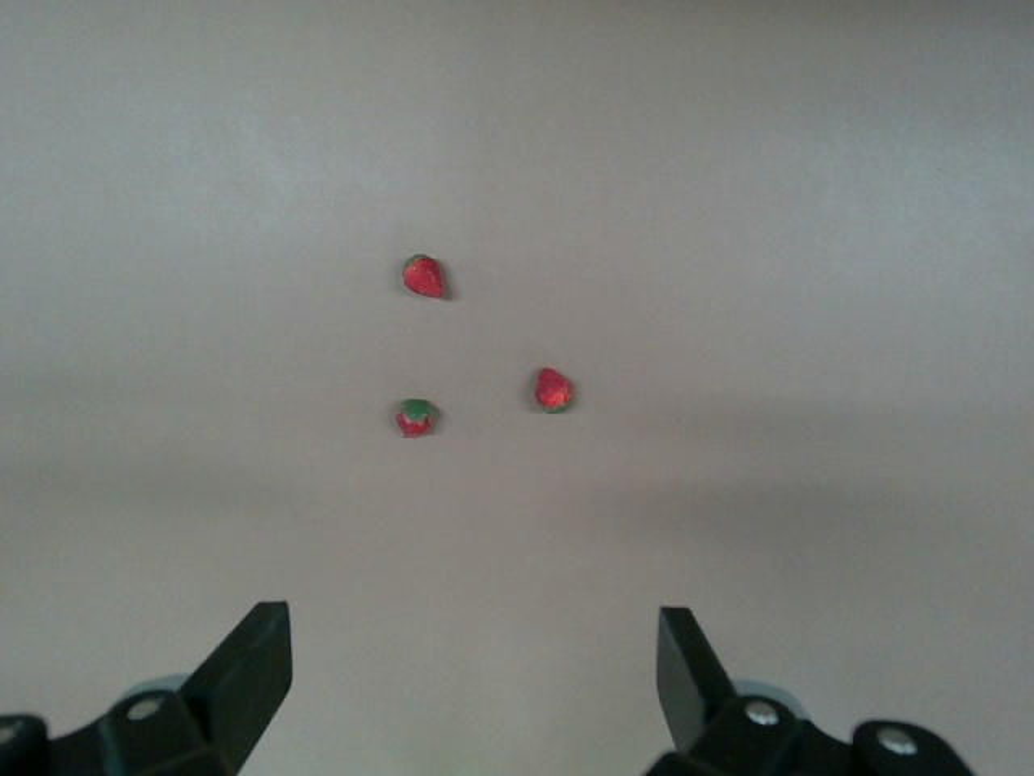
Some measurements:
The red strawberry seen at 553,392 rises 27mm from the table.
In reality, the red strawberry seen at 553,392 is 34mm wide.
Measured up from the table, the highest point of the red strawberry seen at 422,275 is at 27mm.
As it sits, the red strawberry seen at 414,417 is 20mm tall.
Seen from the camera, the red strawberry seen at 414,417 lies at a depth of 547mm.
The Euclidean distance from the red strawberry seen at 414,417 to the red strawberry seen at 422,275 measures 124mm.
